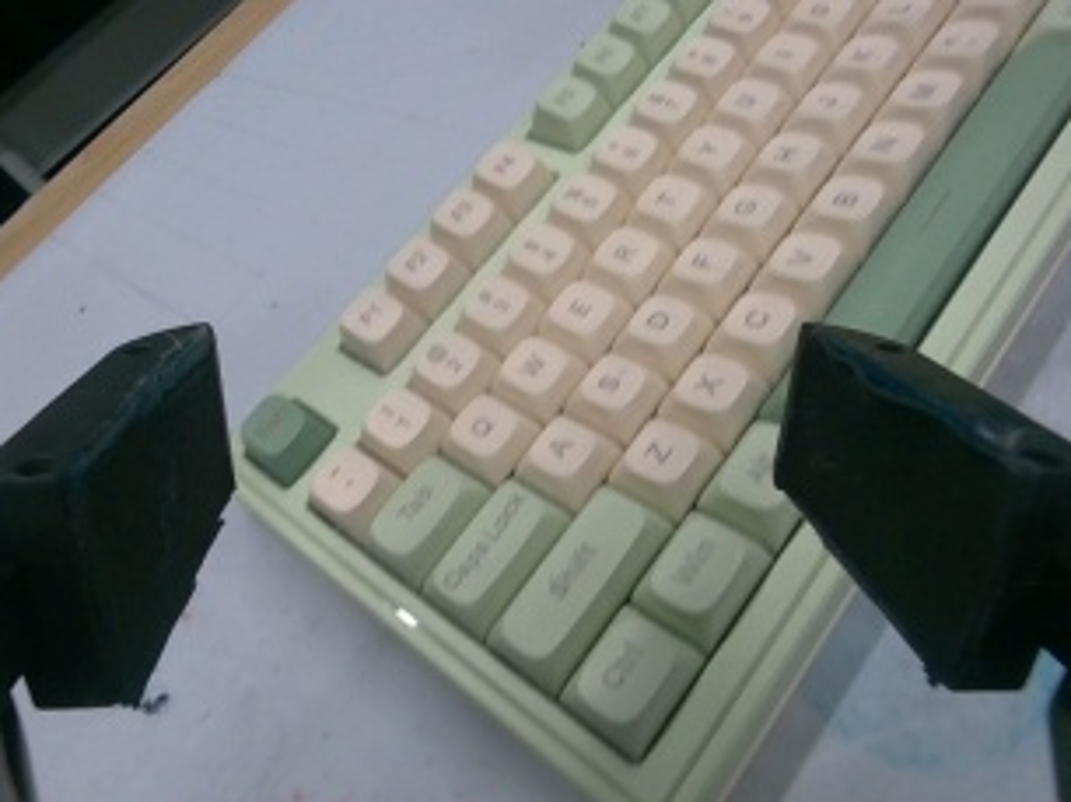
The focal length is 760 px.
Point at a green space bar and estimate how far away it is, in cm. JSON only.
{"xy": [890, 302], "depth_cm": 15.6}
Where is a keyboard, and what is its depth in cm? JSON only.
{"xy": [782, 166], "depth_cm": 18.3}
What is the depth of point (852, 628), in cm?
15.2
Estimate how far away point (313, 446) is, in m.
0.188
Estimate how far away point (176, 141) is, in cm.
37.2
